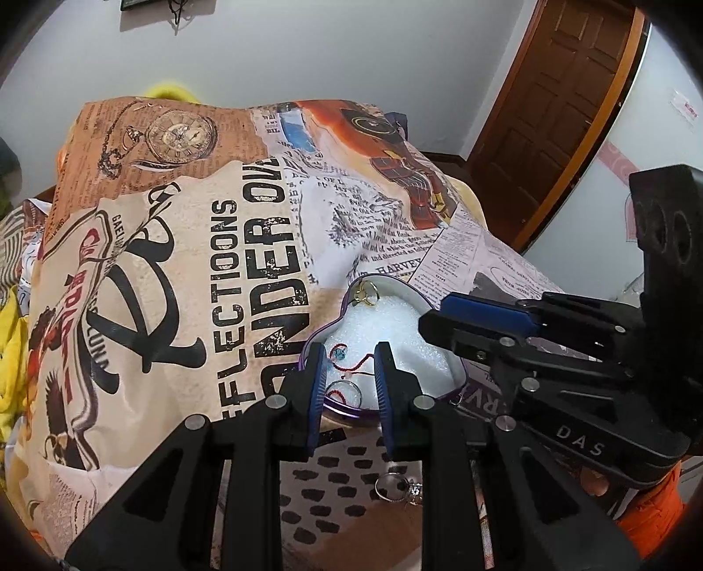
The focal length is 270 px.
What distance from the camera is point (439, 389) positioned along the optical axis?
0.144 m

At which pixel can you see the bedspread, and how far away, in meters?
[197, 263], 0.182 meters

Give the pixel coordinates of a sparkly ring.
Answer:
(415, 489)

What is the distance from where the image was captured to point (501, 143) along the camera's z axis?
1.566m

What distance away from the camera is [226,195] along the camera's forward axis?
22.0 cm

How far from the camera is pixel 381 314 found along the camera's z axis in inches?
7.28

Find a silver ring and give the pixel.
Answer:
(345,393)

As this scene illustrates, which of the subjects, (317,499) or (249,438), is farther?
(317,499)

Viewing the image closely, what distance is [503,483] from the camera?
0.148 feet

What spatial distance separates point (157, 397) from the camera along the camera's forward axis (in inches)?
4.50

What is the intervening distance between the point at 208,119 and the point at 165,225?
31.6 centimetres

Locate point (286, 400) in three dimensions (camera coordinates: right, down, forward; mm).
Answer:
(-21, 37, 78)

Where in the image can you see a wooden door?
[558,110]

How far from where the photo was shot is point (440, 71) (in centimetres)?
122.7

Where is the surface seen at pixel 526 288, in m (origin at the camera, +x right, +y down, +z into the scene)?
(0.192, 0.006, 0.254)

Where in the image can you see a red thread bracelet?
[354,368]

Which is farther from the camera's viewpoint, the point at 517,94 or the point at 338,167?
the point at 517,94

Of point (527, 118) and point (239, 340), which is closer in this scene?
point (239, 340)

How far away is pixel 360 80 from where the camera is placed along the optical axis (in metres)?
1.128

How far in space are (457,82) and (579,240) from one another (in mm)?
1283

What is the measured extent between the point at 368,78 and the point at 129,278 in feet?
4.892

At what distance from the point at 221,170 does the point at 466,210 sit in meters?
0.329

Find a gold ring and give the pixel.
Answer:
(367, 293)
